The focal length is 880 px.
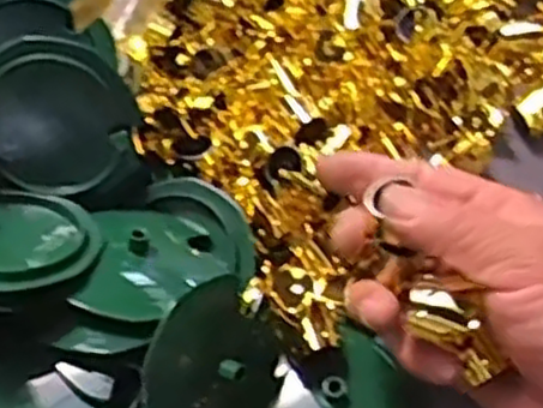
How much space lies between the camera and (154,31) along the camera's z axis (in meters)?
0.466

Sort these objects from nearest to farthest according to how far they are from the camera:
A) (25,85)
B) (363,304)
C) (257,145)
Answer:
(363,304) → (25,85) → (257,145)

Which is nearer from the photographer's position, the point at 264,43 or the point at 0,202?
the point at 0,202

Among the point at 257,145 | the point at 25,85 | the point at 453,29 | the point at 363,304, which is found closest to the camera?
the point at 363,304

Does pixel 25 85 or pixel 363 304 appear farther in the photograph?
pixel 25 85

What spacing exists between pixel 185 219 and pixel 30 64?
97mm

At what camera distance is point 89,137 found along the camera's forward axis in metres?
0.395

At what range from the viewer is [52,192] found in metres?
0.392

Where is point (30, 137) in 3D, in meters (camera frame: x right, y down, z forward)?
(-0.108, -0.030, 0.393)

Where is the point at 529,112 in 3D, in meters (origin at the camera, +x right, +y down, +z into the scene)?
(0.134, -0.047, 0.460)

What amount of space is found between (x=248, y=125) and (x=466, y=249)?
16.6 cm

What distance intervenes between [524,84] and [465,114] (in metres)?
0.043

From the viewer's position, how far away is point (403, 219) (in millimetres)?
317

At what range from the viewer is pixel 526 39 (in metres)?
0.488

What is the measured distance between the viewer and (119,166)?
411 millimetres

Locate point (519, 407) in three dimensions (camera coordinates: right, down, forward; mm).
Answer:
(93, 76, 327)

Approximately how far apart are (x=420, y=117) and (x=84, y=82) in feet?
0.598

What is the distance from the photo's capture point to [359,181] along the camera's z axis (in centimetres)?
35.5

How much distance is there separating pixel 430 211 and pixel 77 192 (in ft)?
0.539

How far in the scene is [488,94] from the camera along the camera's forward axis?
473 mm

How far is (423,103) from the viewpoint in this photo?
0.472 m
